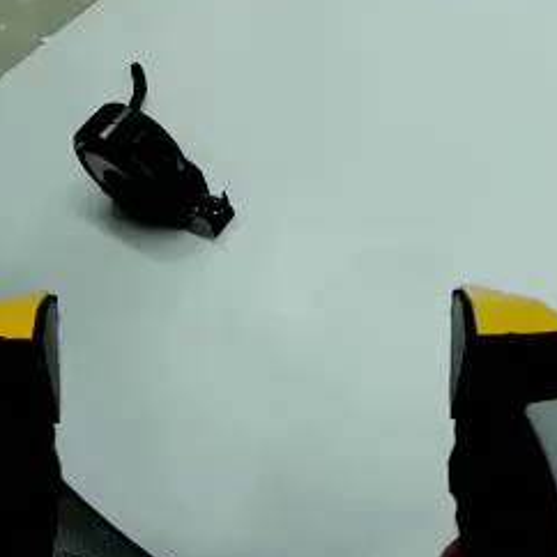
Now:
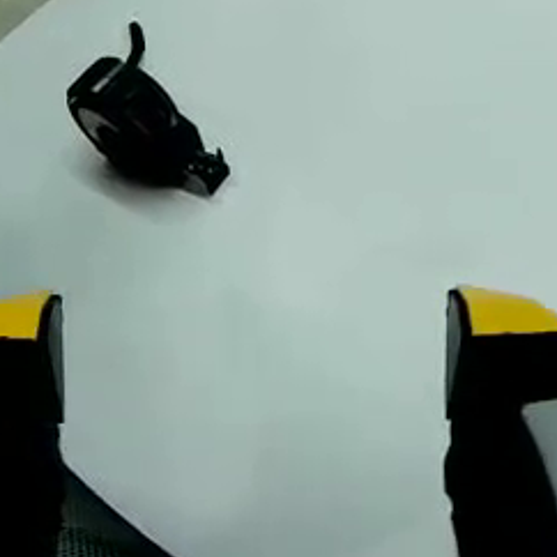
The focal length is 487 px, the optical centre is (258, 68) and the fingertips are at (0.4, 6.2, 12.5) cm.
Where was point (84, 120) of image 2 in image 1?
[90, 164]
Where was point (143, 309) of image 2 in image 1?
[150, 343]
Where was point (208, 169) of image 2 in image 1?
[213, 211]
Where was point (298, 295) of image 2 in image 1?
[300, 327]
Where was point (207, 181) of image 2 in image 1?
[211, 223]
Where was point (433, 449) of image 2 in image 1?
[437, 453]
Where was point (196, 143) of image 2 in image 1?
[202, 187]
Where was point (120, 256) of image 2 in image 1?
[125, 290]
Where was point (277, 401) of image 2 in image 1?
[279, 423]
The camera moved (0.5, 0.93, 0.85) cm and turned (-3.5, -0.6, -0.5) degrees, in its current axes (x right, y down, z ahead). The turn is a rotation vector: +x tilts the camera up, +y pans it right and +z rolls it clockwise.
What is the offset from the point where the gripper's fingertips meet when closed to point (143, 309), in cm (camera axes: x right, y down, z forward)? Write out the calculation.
In image 1: (150, 343)
Lens distortion: too large to triangulate
Estimated depth ≈ 26.2 cm
Right of the camera ≈ -6.9 cm
Down from the camera ≈ 14.5 cm
Offset = (right, down, depth) - fingertips = (-6.9, 14.5, 26.2) - (0.4, 6.2, 12.5) = (-7.3, 8.3, 13.7) cm
Between the fingers? no
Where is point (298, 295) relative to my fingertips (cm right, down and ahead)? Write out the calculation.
In image 1: (300, 327)
Lens distortion: too large to triangulate
Estimated depth ≈ 24.8 cm
Right of the camera ≈ 2.2 cm
Down from the camera ≈ 12.6 cm
Offset = (right, down, depth) - fingertips = (2.2, 12.6, 24.8) - (0.4, 6.2, 12.5) = (1.8, 6.4, 12.3) cm
Between the fingers? no
